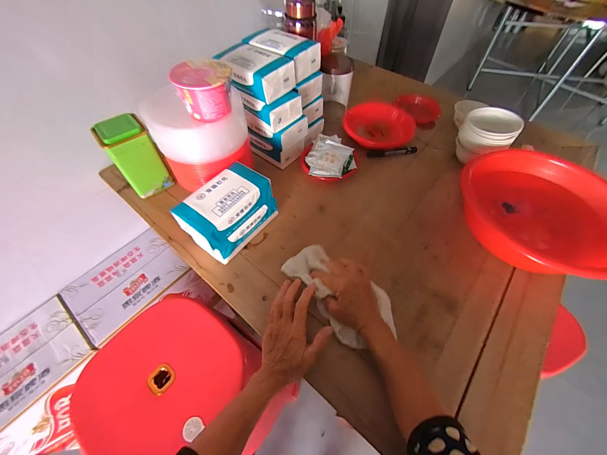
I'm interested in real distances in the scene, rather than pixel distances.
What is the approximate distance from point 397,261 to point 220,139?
40.4 centimetres

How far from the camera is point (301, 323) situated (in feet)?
1.28

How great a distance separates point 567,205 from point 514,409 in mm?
421

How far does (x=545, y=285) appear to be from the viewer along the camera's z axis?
47.0 cm

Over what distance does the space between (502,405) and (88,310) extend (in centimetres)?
93.6

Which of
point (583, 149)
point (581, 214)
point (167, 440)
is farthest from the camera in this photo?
point (583, 149)

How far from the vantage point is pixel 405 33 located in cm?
204.6

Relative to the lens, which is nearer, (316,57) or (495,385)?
(495,385)

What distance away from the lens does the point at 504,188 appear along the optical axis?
1.835ft

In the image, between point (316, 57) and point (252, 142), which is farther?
point (252, 142)

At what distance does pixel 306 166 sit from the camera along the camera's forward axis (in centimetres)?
64.6

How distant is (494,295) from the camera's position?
18.39 inches

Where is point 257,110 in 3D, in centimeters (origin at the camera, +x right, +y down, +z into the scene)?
(-9.7, -24.8, 54.9)

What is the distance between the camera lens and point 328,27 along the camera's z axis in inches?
26.43

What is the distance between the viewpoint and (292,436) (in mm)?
1012

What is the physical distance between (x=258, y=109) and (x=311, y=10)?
0.28m

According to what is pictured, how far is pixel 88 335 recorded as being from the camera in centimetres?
67.4

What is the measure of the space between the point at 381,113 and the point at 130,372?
2.721 ft

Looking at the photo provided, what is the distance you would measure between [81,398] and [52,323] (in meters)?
0.37

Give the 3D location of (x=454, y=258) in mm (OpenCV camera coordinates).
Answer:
(293, 61, 504)

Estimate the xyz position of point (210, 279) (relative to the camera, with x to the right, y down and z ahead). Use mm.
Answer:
(-172, 97, 482)

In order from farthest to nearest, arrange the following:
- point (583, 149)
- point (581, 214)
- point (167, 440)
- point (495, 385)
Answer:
point (583, 149)
point (581, 214)
point (167, 440)
point (495, 385)

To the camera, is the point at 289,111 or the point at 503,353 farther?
the point at 289,111
